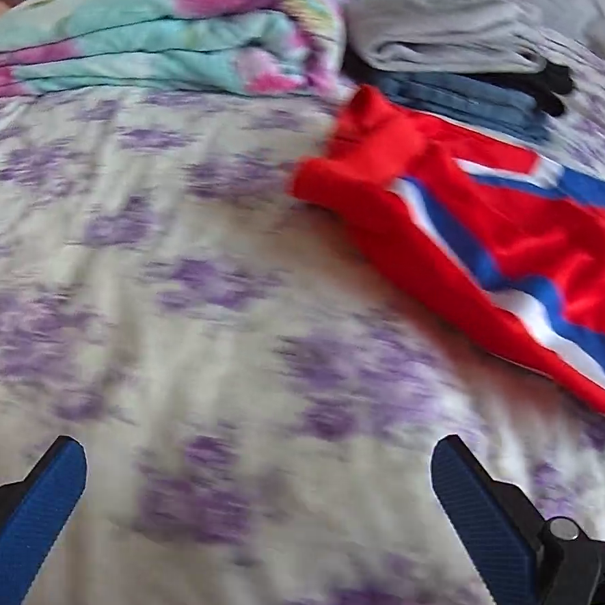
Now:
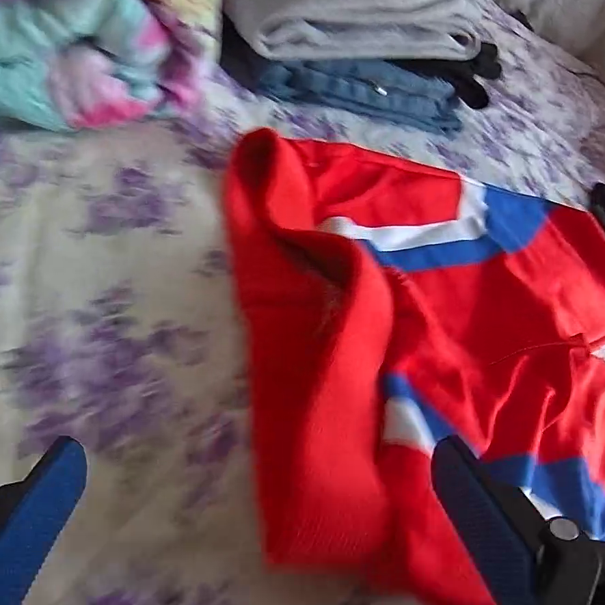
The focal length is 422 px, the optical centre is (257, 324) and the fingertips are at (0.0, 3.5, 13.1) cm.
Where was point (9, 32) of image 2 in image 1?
[210, 34]
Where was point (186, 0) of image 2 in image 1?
[315, 20]
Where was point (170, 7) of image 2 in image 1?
[304, 23]
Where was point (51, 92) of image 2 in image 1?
[235, 70]
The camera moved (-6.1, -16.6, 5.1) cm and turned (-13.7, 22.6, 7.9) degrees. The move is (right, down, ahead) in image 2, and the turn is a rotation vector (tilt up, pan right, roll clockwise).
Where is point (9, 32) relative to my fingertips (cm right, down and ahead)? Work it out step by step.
Same point in image 1: (210, 34)
Lens distortion: too large to triangulate
Depth by eye ≈ 15.6 cm
Right of the camera ≈ -13.4 cm
Down from the camera ≈ -15.7 cm
Offset = (right, down, depth) - fingertips = (-13.4, -15.7, 15.6) - (0.0, 3.5, 13.1) = (-13.4, -19.2, 2.5) cm
Between the fingers? no
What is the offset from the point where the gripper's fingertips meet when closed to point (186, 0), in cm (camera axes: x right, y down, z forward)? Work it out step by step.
Same point in image 1: (315, 20)
Lens distortion: too large to triangulate
Depth by eye ≈ 17.4 cm
Right of the camera ≈ -3.8 cm
Down from the camera ≈ -17.3 cm
Offset = (right, down, depth) - fingertips = (-3.8, -17.3, 17.4) - (0.0, 3.5, 13.1) = (-3.8, -20.8, 4.3) cm
Between the fingers? no
